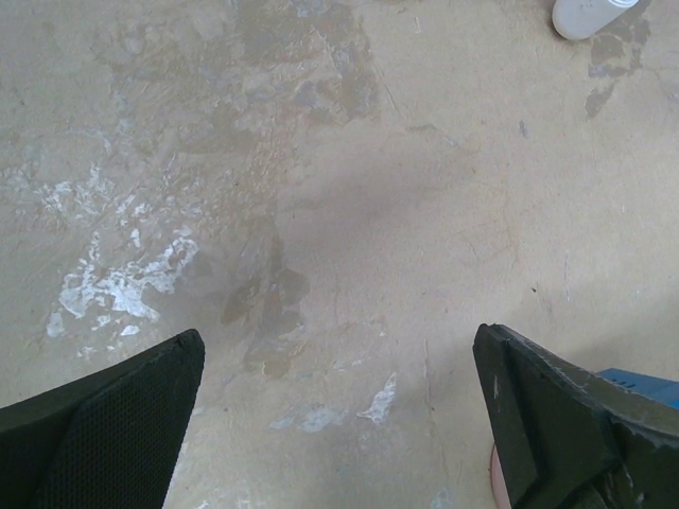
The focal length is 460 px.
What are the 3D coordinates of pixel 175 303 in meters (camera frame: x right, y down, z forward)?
(-0.082, 0.025, 0.236)

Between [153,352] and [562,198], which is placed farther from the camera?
[562,198]

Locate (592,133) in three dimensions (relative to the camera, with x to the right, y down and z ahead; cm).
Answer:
(17.1, -8.2, 29.6)

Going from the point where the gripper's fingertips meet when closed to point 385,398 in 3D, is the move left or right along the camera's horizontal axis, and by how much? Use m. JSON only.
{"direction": "right", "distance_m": 0.024}

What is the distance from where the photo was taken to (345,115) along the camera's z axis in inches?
10.30

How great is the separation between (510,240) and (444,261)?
0.156ft

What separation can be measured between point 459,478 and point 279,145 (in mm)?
217

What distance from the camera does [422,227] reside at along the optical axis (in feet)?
0.874

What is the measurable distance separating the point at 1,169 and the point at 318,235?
154 millimetres

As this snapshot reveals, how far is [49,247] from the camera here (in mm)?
227

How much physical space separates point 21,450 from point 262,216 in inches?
7.29

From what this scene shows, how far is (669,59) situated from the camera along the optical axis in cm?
31.4

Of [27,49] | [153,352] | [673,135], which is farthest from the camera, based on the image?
[673,135]

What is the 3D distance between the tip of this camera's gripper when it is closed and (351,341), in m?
0.108

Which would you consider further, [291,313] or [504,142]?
[504,142]

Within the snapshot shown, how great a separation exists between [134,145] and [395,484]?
22.9 centimetres

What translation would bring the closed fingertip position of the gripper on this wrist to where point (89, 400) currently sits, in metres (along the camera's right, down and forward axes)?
(-0.050, 0.002, -0.059)

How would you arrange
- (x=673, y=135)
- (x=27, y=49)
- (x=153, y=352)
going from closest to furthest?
(x=153, y=352) → (x=27, y=49) → (x=673, y=135)

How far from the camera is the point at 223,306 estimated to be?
0.241 metres

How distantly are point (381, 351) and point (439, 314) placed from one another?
0.135ft

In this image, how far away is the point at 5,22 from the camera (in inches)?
9.08

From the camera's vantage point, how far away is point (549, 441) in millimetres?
91

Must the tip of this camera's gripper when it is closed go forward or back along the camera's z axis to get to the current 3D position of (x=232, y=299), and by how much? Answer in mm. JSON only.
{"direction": "forward", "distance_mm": 94}

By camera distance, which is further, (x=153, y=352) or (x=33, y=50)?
(x=33, y=50)

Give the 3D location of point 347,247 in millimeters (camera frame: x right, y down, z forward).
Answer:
(5, -4, 256)

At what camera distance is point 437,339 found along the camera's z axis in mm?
264

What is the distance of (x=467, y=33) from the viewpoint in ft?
0.923
